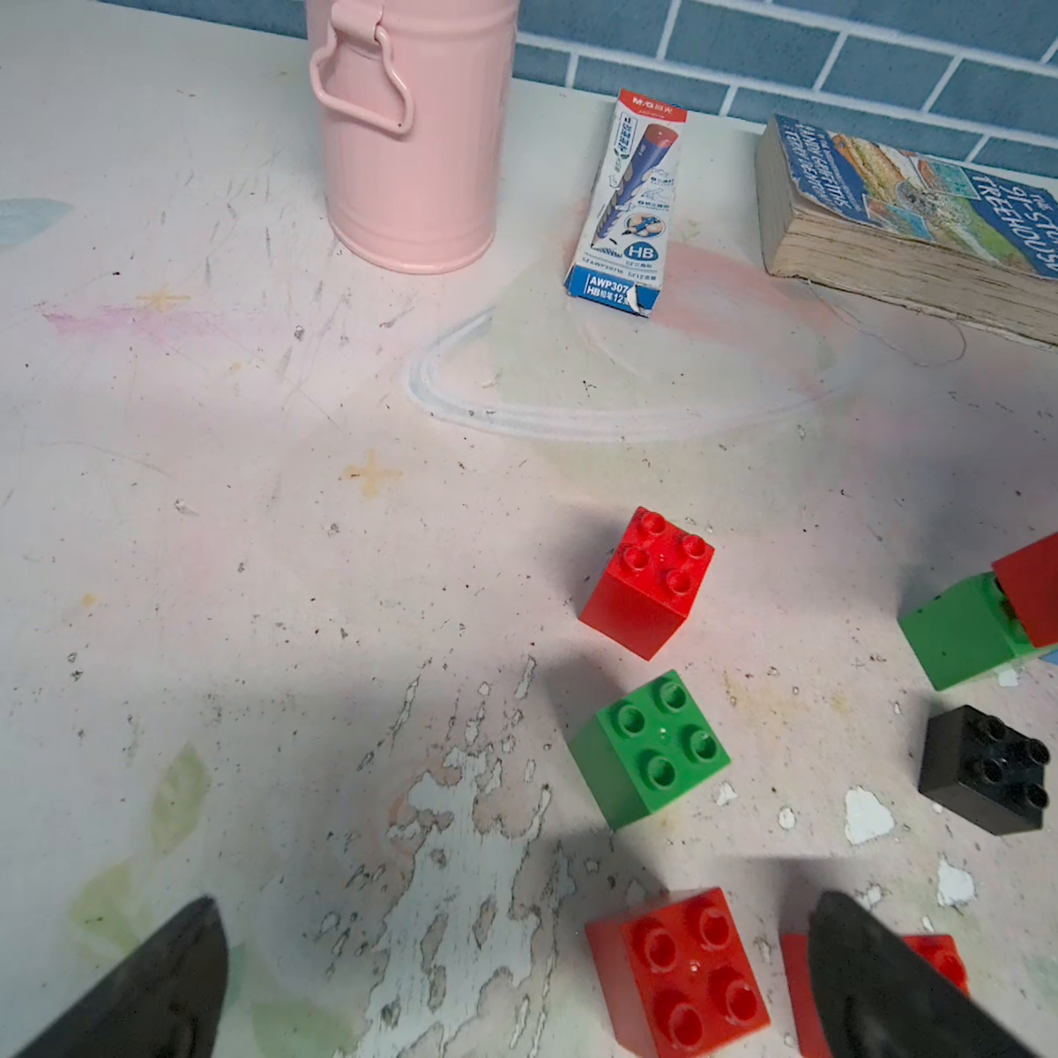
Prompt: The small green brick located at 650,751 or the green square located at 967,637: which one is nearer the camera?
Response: the small green brick

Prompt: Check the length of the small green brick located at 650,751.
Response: 4.5cm

